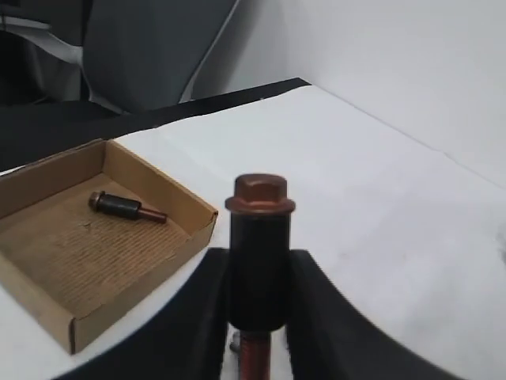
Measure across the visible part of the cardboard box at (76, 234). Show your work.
Real span ≈ 15.6 cm
Edges: (9, 293), (154, 167)
Span in pixels = √((154 − 9)² + (293 − 167)²) = 192 px
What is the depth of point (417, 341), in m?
0.333
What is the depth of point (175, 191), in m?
0.373
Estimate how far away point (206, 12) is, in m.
0.754
